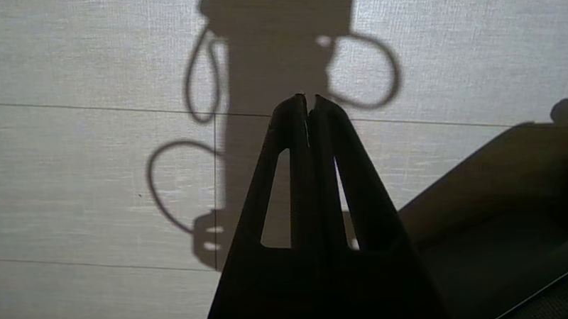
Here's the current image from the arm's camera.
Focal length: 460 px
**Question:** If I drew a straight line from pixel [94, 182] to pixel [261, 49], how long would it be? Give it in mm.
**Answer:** about 230 mm

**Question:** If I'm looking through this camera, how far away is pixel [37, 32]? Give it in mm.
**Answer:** about 418 mm

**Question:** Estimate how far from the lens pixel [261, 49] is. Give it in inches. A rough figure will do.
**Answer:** about 17 in

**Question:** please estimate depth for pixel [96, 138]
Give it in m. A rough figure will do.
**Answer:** about 0.47 m

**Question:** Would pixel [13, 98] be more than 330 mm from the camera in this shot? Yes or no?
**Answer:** yes

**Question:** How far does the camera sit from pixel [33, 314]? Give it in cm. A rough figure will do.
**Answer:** about 58 cm

